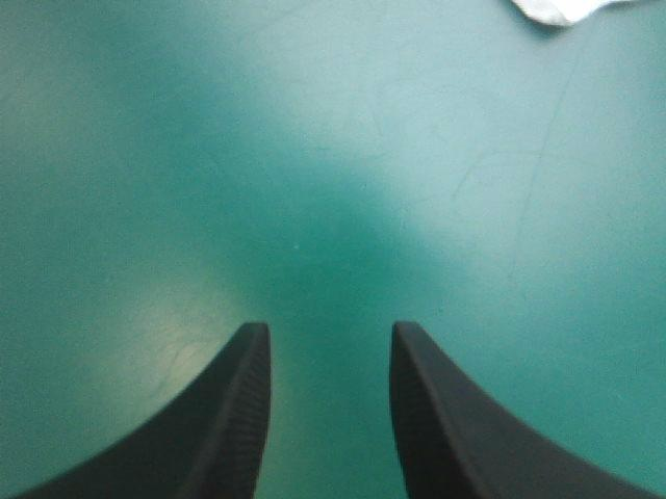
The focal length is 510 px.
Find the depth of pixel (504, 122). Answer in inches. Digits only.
8.7

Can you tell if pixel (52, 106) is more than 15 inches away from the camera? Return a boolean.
False

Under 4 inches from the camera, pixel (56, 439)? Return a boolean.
False

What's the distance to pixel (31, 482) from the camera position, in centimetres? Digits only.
25.4

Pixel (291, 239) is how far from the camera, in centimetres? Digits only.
23.2

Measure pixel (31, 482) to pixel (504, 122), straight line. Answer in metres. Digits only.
0.280

